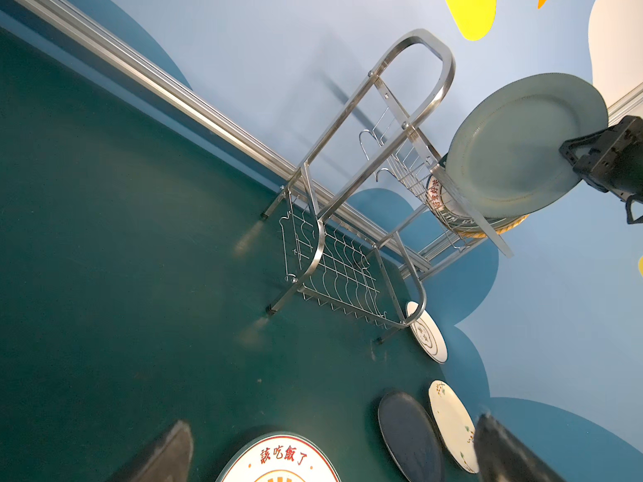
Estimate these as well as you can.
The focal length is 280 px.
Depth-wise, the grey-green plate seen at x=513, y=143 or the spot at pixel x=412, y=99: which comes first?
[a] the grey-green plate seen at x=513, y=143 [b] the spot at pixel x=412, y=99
a
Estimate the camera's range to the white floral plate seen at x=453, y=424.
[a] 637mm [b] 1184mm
a
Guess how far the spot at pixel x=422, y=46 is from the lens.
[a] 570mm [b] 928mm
a
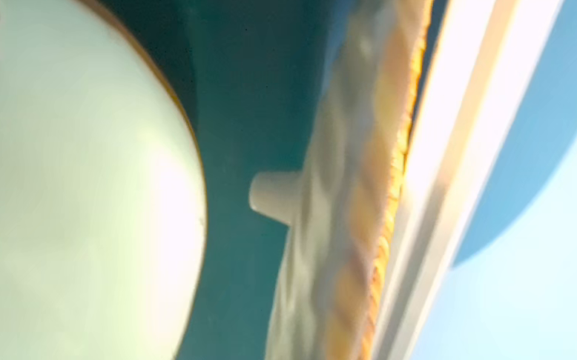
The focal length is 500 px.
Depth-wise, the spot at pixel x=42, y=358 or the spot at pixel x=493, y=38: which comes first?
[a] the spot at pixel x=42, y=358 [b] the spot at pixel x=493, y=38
a
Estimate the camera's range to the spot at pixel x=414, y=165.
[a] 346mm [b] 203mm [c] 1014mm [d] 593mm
b
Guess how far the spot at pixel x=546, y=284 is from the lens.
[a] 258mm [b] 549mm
a
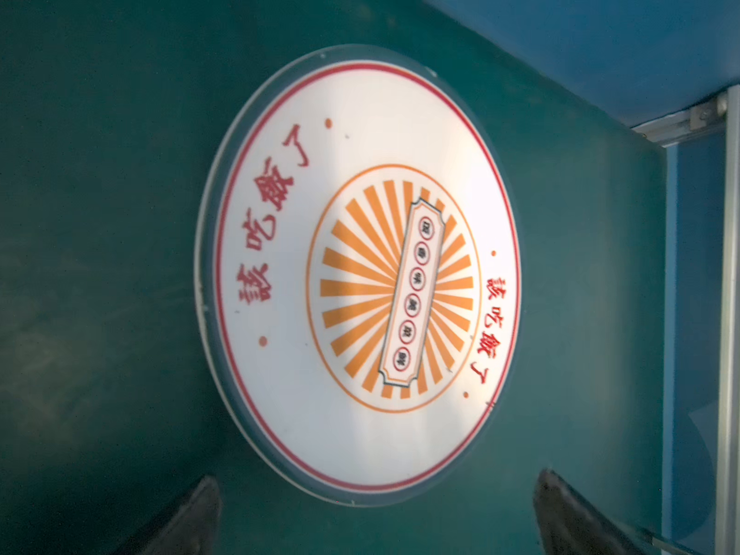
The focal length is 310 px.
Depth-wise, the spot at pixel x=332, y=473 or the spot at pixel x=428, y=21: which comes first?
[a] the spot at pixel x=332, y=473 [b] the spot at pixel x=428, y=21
a
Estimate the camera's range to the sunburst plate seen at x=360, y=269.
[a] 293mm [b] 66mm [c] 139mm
c
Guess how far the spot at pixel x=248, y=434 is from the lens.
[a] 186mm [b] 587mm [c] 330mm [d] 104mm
d
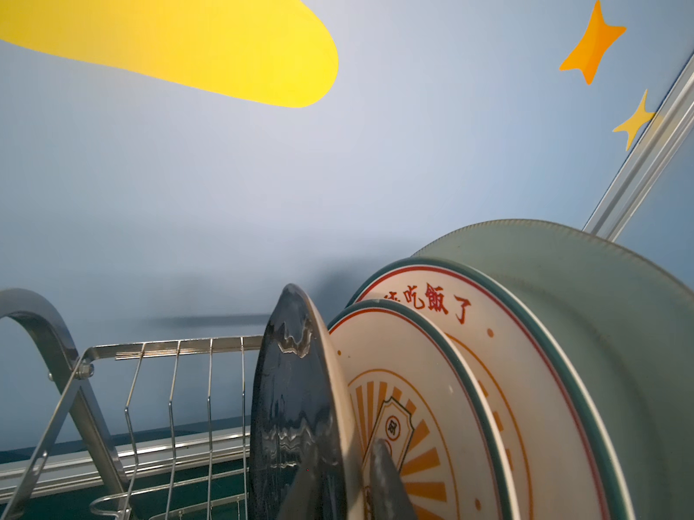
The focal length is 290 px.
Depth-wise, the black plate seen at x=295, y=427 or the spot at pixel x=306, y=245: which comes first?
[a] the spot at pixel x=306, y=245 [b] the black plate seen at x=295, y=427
b
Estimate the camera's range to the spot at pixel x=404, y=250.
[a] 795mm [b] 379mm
b
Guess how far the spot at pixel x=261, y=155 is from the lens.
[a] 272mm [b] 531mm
a
